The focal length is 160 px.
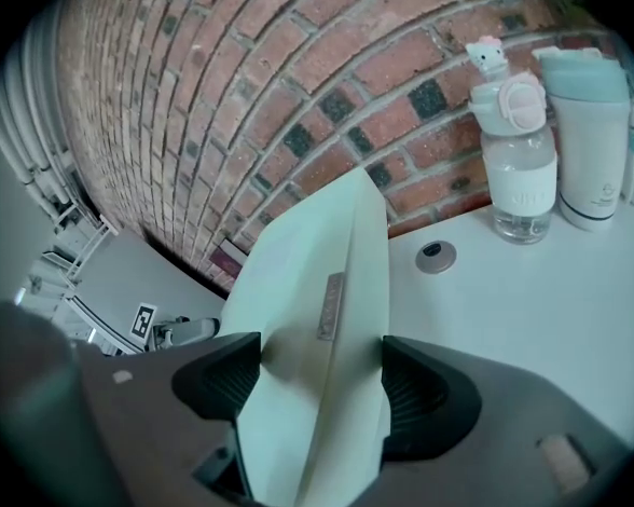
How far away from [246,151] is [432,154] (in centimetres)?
29.7

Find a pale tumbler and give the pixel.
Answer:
(589, 133)

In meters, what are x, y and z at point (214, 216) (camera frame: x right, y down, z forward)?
(-0.299, -0.108, 0.423)

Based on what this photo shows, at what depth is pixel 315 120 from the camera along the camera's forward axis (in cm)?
19.0

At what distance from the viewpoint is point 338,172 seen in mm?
240

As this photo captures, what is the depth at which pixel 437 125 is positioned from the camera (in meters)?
0.144

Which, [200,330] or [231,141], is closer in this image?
[200,330]

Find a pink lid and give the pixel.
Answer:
(526, 104)

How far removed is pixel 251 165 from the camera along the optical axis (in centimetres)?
27.2

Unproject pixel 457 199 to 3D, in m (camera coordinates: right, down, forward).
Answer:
(0.219, -0.086, 0.199)

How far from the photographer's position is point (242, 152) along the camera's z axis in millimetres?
254

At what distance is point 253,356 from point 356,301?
6.7 centimetres

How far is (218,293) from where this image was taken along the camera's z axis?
981 mm

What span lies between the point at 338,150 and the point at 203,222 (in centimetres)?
47.4

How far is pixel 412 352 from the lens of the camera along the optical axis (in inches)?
2.36

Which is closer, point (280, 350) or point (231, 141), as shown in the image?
point (280, 350)

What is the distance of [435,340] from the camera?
140 mm

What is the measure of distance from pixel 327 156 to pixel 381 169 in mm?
83

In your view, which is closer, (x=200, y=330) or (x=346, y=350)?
(x=346, y=350)
